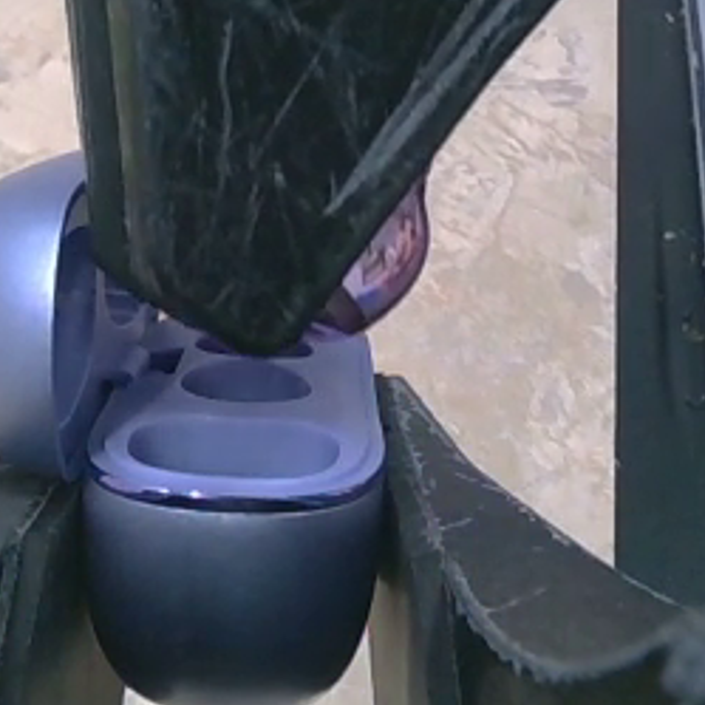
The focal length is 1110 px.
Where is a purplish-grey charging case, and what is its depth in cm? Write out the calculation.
Location: (230, 471)
Opposite edges: (23, 170), (345, 667)
Size in pixels = √((345 − 23)² + (667 − 170)²) = 592 px
Real size ≈ 5.3 cm
Distance = focal length × real size / size in pixels = 1110 × 5.3 / 592 = 9.9 cm
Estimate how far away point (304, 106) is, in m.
0.08
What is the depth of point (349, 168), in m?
0.08
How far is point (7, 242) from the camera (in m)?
0.09
